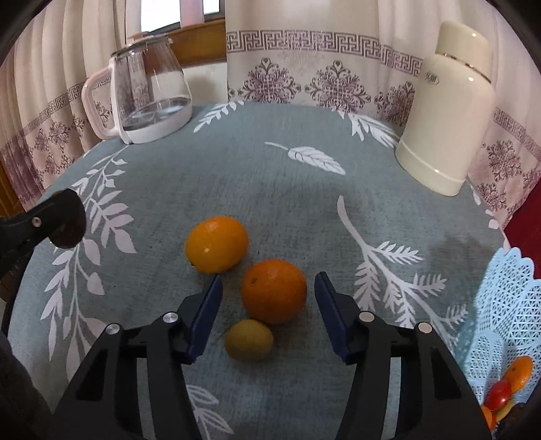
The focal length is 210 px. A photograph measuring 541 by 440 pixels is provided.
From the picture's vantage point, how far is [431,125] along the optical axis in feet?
0.592

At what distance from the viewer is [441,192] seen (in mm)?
210

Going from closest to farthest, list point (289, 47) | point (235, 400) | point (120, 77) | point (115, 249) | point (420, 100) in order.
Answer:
1. point (235, 400)
2. point (115, 249)
3. point (420, 100)
4. point (120, 77)
5. point (289, 47)

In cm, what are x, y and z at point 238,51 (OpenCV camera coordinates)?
(-6.3, -34.9, 31.3)

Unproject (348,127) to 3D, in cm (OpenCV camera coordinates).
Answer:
(13.4, -16.2, 30.9)

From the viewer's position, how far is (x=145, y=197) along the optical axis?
19.6 cm

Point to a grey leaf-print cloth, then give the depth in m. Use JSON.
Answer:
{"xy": [270, 176], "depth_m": 0.212}

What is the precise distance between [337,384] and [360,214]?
141 mm

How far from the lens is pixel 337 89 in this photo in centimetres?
37.2

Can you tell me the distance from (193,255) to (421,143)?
0.959 ft

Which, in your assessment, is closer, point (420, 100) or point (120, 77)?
point (420, 100)

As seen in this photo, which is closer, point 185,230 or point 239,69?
point 185,230

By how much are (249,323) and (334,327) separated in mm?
48

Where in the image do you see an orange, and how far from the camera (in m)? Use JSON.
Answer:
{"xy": [274, 290], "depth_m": 0.105}

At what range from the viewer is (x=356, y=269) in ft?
0.467

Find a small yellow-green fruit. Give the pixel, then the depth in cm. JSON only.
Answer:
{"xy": [249, 339], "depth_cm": 9.6}

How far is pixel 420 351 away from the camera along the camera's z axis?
0.048 meters

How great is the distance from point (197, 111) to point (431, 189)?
1.441 feet

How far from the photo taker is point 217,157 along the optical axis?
23.9cm

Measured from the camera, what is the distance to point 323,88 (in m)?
0.383

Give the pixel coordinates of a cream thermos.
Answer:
(449, 108)

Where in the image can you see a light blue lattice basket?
(507, 298)
